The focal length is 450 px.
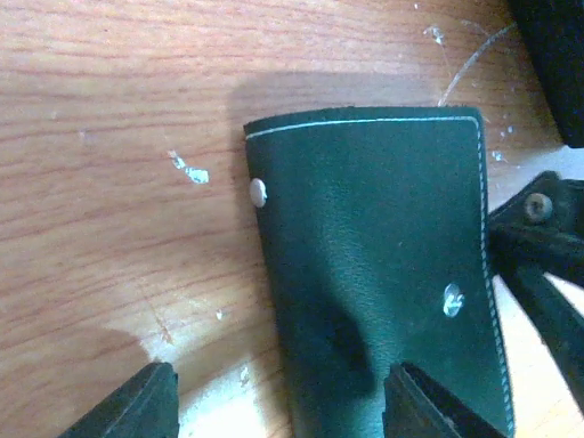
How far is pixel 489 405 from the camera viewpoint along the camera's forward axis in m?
0.14

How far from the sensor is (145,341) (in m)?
0.09

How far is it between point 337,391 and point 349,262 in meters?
0.03

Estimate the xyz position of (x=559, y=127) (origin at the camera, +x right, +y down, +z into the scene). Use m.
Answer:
(0.122, -0.042, 0.209)

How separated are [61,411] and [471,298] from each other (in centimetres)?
11.3

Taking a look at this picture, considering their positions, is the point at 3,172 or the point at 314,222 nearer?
the point at 3,172

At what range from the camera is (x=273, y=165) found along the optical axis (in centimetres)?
10.4

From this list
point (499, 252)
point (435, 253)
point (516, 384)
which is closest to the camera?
point (435, 253)

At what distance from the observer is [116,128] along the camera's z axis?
0.09 meters

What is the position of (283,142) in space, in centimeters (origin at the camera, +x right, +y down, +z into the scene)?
(-0.2, -1.8, 10.4)

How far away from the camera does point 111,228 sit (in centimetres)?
9.0

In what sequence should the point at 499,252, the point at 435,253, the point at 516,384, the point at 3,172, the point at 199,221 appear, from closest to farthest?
1. the point at 3,172
2. the point at 199,221
3. the point at 435,253
4. the point at 499,252
5. the point at 516,384

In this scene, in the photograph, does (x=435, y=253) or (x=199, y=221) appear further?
(x=435, y=253)

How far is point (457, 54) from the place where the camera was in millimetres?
167

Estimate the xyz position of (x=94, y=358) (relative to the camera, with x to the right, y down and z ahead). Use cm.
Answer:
(-4.0, 2.8, 8.8)

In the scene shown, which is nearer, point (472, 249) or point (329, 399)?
point (329, 399)

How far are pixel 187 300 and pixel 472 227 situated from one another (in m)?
0.09

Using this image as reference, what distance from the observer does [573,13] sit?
15.8cm

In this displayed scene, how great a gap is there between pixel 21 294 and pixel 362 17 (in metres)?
0.12

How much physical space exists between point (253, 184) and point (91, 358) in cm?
5.2

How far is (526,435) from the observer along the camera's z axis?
19.8cm

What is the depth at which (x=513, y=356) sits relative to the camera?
0.19m

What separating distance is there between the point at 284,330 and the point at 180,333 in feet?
0.09
